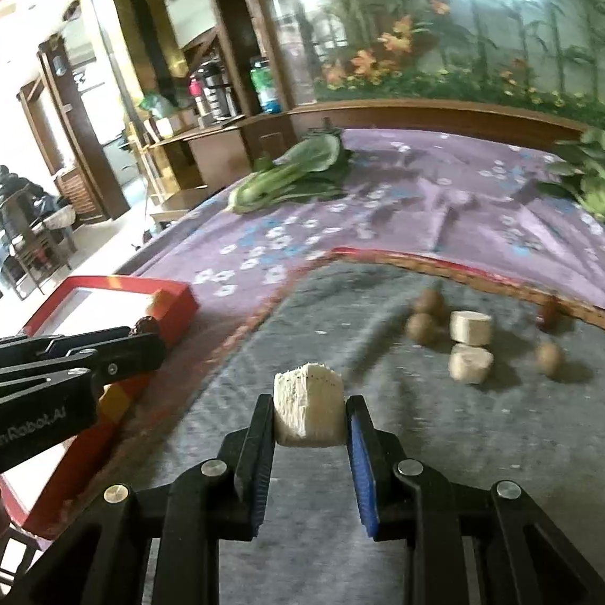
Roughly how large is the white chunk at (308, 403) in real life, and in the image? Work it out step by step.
Real size ≈ 2.8 cm
Endpoints: (308, 364), (310, 446)
Size in pixels = √((310 − 308)² + (446 − 364)²) = 82 px
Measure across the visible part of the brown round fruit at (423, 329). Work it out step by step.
Real size ≈ 2.3 cm
Endpoints: (410, 317), (434, 340)
Size in pixels = √((434 − 410)² + (340 − 317)²) = 33 px
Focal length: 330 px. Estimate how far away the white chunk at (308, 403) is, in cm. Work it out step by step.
Distance = focal length × real size / size in pixels = 330 × 2.8 / 82 = 11.3 cm
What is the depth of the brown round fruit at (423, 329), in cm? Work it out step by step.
Distance = focal length × real size / size in pixels = 330 × 2.3 / 33 = 23.0 cm
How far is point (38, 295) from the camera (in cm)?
237.4
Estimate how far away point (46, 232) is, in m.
2.271
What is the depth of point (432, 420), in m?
0.181
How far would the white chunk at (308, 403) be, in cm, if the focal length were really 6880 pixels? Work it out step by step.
Distance = focal length × real size / size in pixels = 6880 × 2.8 / 82 = 234.9 cm
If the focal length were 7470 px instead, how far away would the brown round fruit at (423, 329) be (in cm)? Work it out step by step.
Distance = focal length × real size / size in pixels = 7470 × 2.3 / 33 = 520.6 cm
